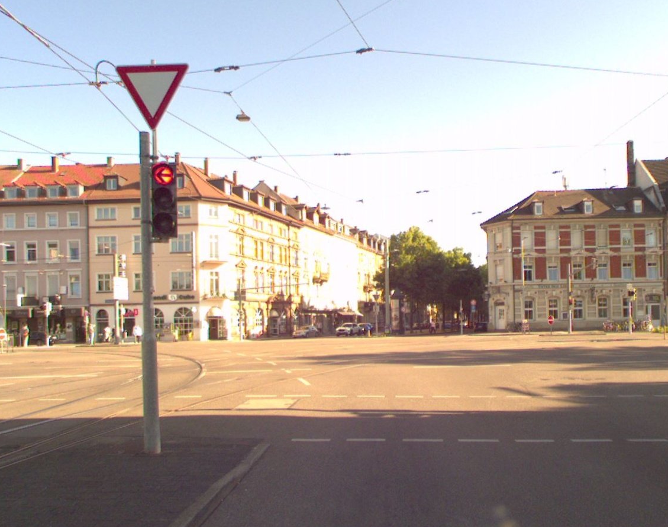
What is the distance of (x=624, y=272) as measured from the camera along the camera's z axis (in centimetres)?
6086

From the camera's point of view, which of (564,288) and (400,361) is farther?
(564,288)

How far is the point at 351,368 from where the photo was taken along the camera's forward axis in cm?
1616

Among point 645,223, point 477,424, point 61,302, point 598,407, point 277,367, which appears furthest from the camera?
point 61,302

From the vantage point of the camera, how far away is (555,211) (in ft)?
189

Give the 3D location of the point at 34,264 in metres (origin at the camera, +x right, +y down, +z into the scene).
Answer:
(-30.17, 0.32, 60.80)

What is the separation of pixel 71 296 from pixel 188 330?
11.9m

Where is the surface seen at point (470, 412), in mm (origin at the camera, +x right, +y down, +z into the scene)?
(2140, 2301, 8656)

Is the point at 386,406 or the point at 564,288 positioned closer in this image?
the point at 386,406

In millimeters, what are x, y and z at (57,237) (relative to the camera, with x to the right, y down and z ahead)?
(-27869, -2428, 60888)

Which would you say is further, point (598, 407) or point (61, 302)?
point (61, 302)

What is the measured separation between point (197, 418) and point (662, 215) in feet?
193

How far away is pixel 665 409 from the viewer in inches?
339

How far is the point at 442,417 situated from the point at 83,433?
4892mm

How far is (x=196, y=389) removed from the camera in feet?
39.8

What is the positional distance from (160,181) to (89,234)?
58.7 m

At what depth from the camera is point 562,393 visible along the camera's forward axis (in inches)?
419

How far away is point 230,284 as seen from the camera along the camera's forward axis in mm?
61087

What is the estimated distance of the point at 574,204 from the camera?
58636 mm

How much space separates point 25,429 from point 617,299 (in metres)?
57.5

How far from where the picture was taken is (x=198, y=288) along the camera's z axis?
5909 cm

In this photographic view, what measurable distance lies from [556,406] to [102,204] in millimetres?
58933

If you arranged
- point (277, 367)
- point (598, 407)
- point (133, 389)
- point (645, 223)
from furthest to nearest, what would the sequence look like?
point (645, 223), point (277, 367), point (133, 389), point (598, 407)
